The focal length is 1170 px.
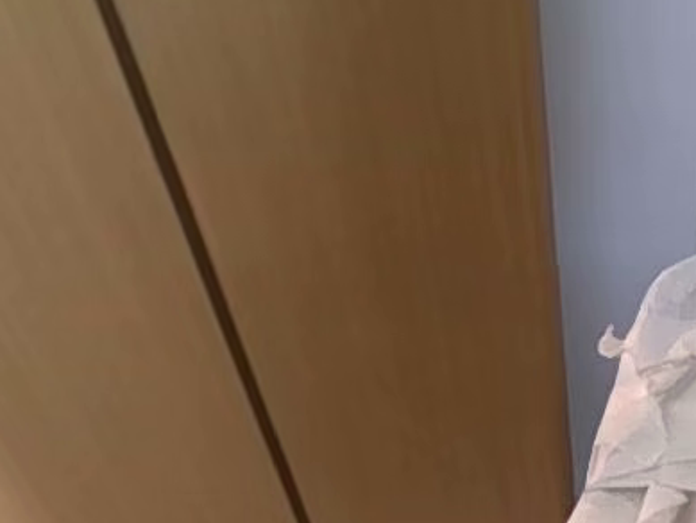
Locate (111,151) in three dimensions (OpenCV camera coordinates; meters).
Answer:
(-0.092, -0.045, 0.520)

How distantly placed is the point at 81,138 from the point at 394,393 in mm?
192

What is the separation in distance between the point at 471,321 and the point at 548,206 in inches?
3.22

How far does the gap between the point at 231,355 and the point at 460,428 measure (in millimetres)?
122

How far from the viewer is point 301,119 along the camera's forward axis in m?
0.487

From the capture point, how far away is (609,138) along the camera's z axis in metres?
0.594

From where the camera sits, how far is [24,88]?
505mm

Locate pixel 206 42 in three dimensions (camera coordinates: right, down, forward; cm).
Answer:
(-4.9, -8.2, 46.9)

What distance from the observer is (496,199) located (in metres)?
0.496

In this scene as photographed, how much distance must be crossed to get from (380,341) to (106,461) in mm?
202

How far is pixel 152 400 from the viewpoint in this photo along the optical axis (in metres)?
0.641

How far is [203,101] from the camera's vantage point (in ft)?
1.607

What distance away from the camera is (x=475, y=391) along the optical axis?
0.588 meters

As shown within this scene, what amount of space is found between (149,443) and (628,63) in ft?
1.088

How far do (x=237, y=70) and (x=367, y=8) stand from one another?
62 mm

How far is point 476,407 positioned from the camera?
598mm

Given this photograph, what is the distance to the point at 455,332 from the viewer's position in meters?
0.560

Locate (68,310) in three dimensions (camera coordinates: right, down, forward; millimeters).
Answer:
(-127, 25, 602)
